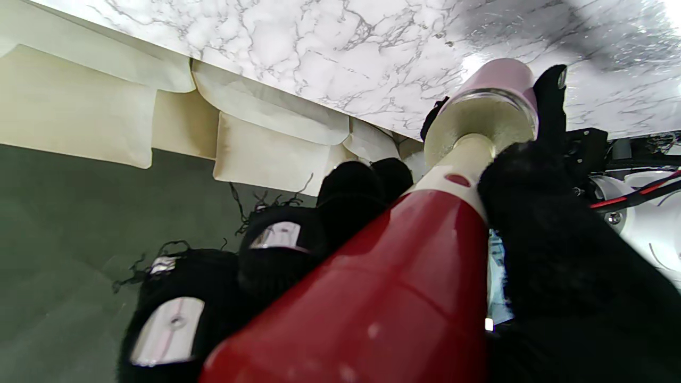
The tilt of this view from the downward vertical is 84°.
